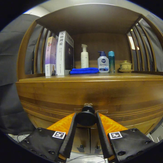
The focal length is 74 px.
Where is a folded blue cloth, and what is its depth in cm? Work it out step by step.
Pixel: (84, 70)
Edge pixels: (70, 71), (99, 70)
Apparent span = √((99 - 70)² + (71 - 70)²) = 29 px
Actual span ≈ 13.5 cm
Depth = focal length · actual span / apparent span = 74 · 13.5 / 29 = 34.4 cm
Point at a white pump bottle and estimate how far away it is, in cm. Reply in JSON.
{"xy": [84, 57], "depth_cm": 37.8}
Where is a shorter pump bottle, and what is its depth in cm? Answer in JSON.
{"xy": [103, 62], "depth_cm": 37.1}
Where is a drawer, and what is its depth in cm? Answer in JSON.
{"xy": [96, 97], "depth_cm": 14.7}
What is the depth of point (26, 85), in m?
0.170
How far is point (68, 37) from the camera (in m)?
0.311
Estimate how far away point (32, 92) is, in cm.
17.1
